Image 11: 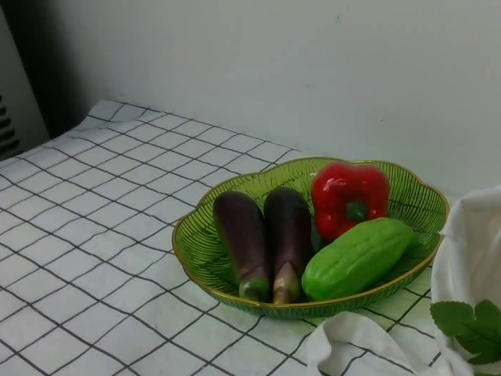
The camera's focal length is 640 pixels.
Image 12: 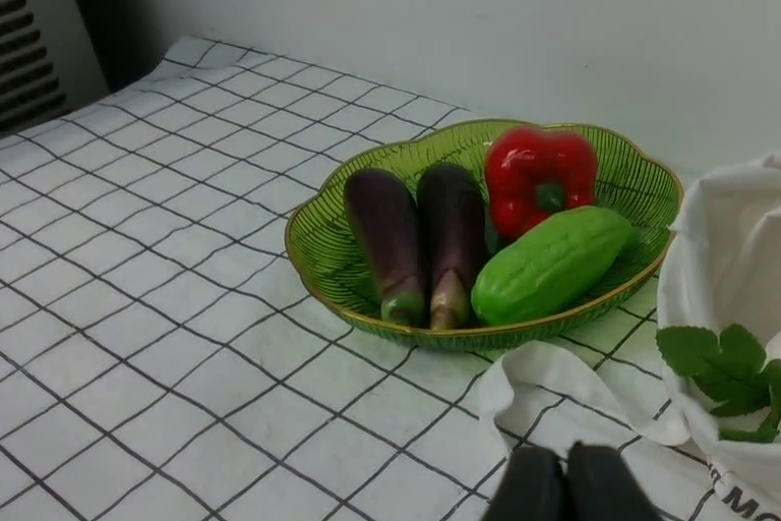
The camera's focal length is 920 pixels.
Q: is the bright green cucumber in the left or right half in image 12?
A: right
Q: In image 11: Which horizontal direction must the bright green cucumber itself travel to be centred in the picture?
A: left
